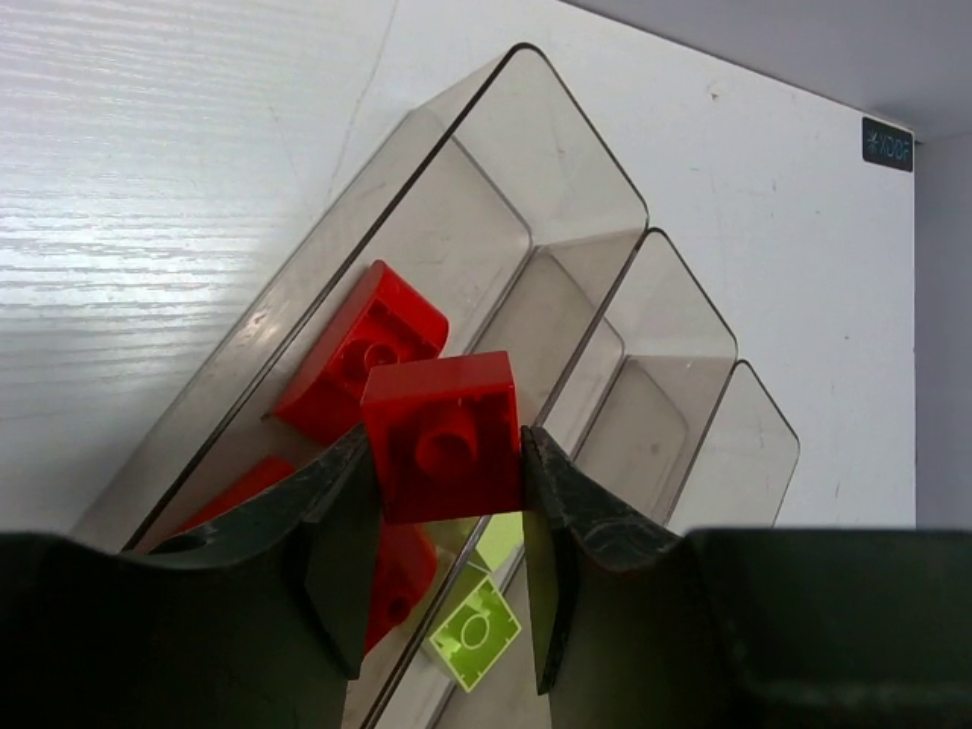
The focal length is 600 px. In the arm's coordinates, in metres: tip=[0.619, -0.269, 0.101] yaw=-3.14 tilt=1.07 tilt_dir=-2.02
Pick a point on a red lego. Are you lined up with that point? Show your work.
Red lego: at (383, 325)
Where the gripper would land if lowered straight down: (453, 437)
Gap right in the image ≈ 0.008 m, ignoring height (the point only appears left of the landing spot because of the viewpoint)
Gap up in the image ≈ 0.032 m
Image right, in the arm's axes = (cos(yaw), sin(yaw)) = (cos(-3.14), sin(-3.14)) = (-1.000, -0.002)
Image up, in the arm's axes = (-sin(yaw), cos(yaw)) = (0.002, -1.000)
Move = gap right * image right + gap up * image up = 0.008 * (-1.000, -0.002) + 0.032 * (0.002, -1.000) = (-0.008, -0.032) m
Target = tip + move = (0.619, -0.269) + (-0.008, -0.032) = (0.611, -0.301) m
Length of the move = sqrt((-0.008)^2 + (-0.032)^2) = 0.033 m
Lined up (within 0.02 m)? 0.033 >= 0.02, so no
